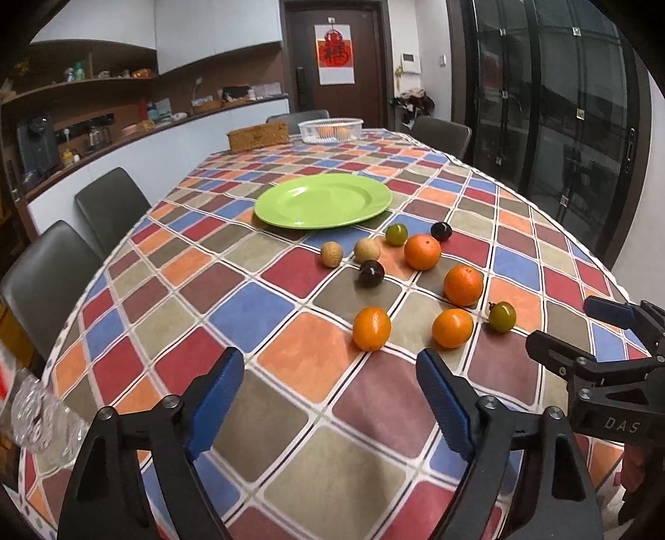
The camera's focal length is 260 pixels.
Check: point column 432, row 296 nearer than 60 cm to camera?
Yes

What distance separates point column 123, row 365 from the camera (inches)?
~7.5 in

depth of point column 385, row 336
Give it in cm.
~18.8 cm

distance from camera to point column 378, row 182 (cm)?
~42.5 cm

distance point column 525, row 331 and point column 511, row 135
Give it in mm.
~1721 mm

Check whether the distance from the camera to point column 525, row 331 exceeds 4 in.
Yes

